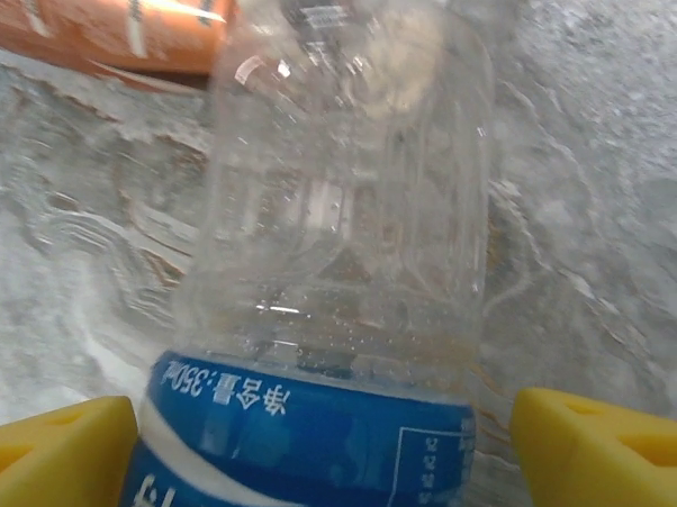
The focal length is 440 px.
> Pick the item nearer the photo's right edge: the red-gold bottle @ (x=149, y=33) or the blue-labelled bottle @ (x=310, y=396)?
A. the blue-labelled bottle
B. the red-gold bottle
A
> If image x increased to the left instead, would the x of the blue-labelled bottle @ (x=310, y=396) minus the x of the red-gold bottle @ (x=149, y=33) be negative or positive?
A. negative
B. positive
A
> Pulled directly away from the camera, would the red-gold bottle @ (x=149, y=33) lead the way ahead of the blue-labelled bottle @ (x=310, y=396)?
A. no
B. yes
B
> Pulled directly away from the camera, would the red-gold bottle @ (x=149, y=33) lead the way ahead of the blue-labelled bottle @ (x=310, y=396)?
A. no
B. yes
B
